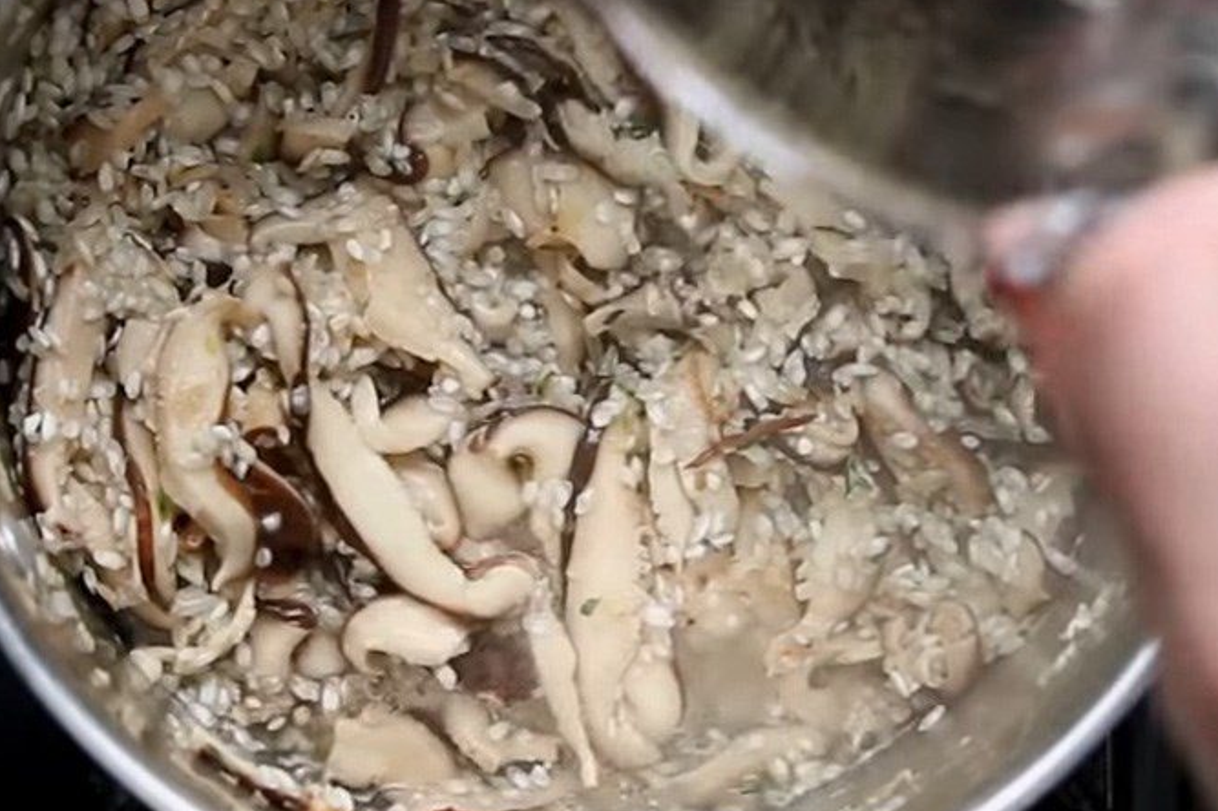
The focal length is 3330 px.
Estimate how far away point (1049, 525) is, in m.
0.627
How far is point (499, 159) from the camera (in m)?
0.653
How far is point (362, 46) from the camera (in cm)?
64.5
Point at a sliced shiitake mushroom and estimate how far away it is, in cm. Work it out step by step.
Location: (192, 424)
Edge pixels: (185, 311), (221, 581)
Apparent span = sqrt((221 - 185)^2 + (581 - 311)^2) = 272 px
Real span: about 5.2 cm
Depth = focal length * real span / apparent span = 3330 * 5.2 / 272 = 63.7 cm
